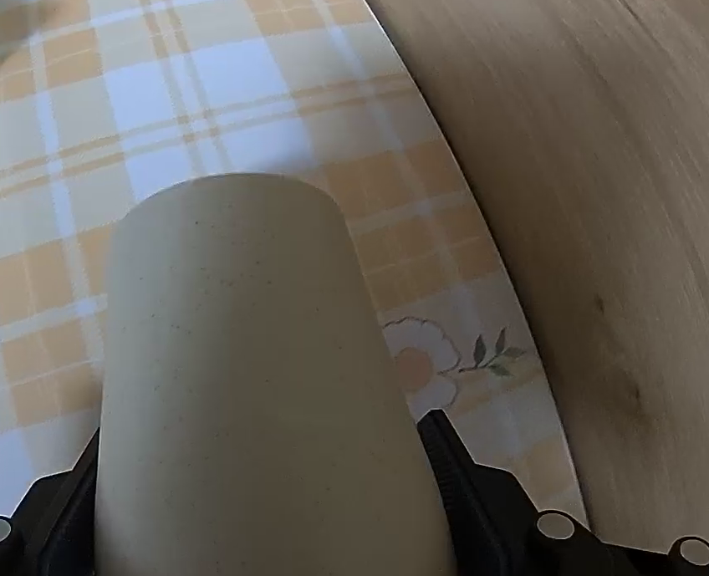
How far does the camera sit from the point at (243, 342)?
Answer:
8.3 centimeters.
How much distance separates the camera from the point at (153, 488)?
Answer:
7.2 centimeters.
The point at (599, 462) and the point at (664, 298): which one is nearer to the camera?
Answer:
The point at (664, 298).
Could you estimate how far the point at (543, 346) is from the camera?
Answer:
15.4 centimeters.
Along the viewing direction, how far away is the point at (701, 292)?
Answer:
10.2 centimeters.
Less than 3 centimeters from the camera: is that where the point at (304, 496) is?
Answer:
No.
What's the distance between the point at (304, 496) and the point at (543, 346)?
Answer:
10.7 centimeters.
